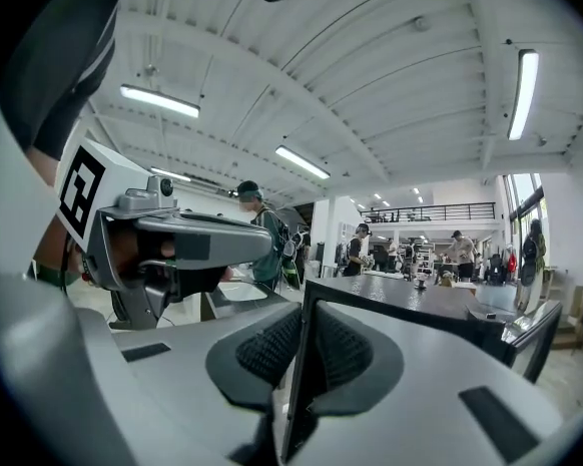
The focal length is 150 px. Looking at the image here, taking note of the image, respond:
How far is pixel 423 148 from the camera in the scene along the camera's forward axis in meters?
2.00

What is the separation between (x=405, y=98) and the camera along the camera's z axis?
1.25 metres

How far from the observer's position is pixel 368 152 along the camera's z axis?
2.48m

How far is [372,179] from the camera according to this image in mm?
3528

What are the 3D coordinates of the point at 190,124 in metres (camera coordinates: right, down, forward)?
(-2.055, -2.112, 2.379)

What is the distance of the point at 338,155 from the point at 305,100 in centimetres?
155.1

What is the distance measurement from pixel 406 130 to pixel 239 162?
3.77 meters

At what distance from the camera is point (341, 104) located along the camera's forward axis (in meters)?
1.69

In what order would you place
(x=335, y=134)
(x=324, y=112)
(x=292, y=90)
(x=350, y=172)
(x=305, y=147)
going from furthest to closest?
(x=350, y=172), (x=305, y=147), (x=335, y=134), (x=324, y=112), (x=292, y=90)

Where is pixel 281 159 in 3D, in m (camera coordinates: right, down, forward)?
(-0.251, -1.752, 3.439)

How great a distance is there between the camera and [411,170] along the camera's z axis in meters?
2.76

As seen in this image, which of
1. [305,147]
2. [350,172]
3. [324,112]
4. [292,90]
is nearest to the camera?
[292,90]

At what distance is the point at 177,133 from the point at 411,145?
4589mm

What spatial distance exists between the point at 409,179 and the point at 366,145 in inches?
57.90

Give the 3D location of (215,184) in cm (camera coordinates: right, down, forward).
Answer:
(-269.4, -167.2, 501.6)

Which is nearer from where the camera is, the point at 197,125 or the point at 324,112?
the point at 324,112

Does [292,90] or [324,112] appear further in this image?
[324,112]

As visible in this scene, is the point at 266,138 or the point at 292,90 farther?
the point at 266,138

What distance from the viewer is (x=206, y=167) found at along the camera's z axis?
4.18m

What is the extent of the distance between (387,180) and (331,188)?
1.77 metres

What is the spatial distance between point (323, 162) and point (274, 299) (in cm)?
314.9

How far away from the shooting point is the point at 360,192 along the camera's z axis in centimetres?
387.9

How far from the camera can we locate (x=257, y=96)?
5.754 feet
